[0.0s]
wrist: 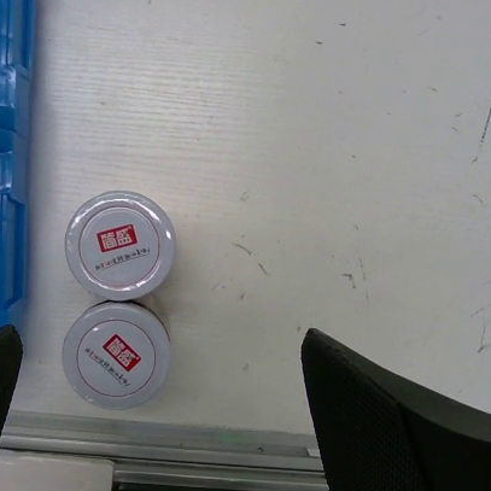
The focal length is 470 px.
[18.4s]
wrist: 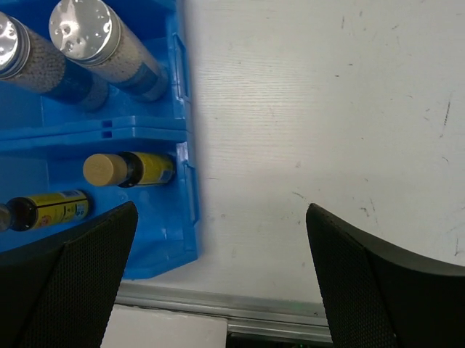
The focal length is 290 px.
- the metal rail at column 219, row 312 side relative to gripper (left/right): left
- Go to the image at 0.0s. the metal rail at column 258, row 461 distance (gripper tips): 10.7 in
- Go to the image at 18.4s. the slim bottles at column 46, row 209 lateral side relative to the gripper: left
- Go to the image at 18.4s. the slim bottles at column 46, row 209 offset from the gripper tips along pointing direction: 3.5 in
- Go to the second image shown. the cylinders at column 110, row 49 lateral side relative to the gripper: left
